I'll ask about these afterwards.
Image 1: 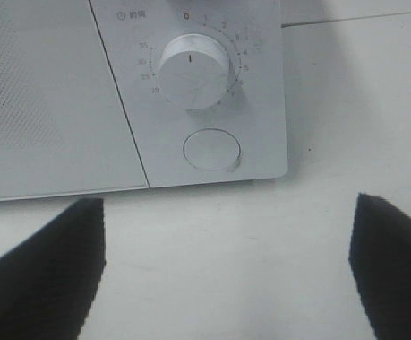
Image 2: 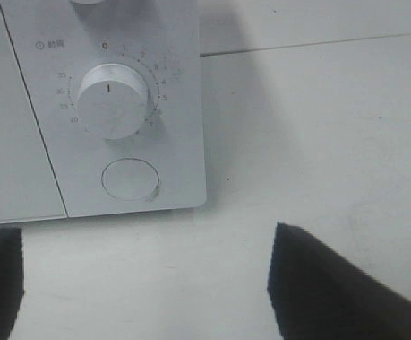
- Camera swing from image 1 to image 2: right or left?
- right
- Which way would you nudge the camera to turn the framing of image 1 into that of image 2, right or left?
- right
